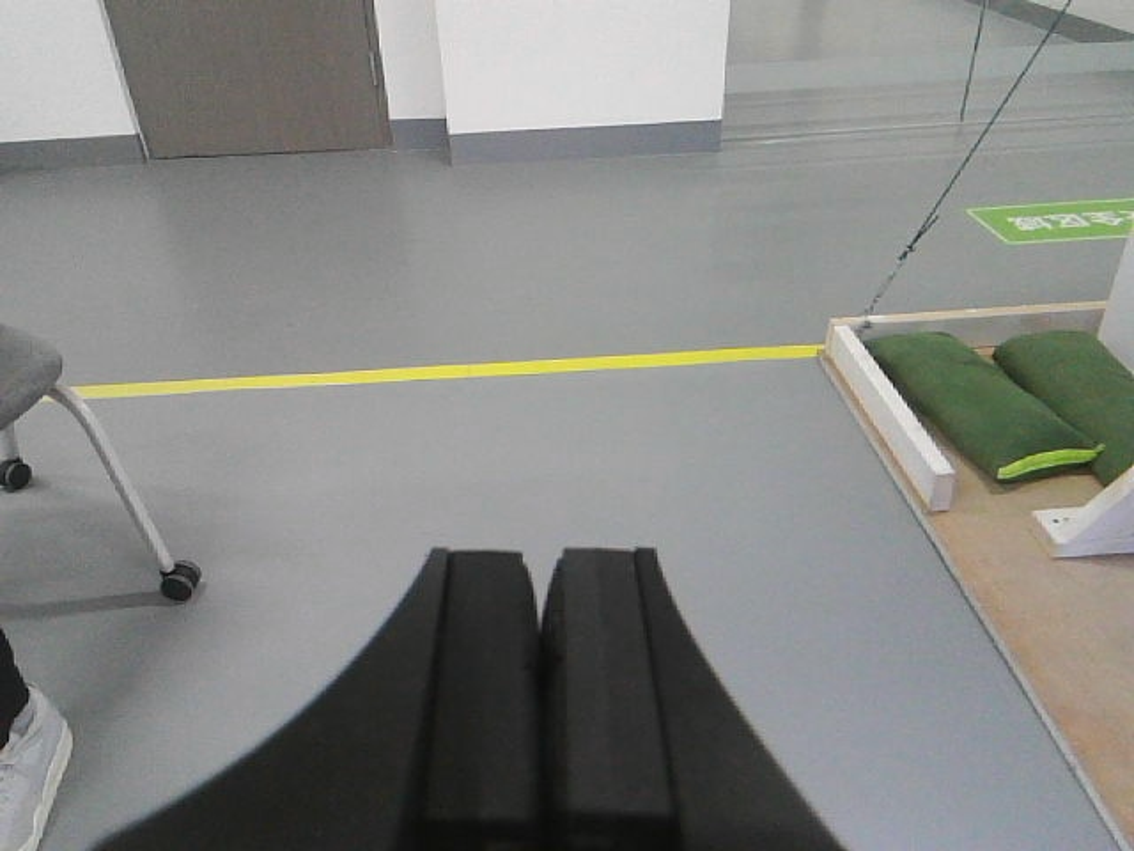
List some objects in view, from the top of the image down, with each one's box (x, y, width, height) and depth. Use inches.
1. brown door: [105, 0, 283, 158], 126.5 in
2. green sandbag: [866, 332, 233, 150], 57.7 in
3. green sandbag: [994, 332, 140, 152], 63.3 in
4. wooden platform: [827, 363, 307, 483], 47.9 in

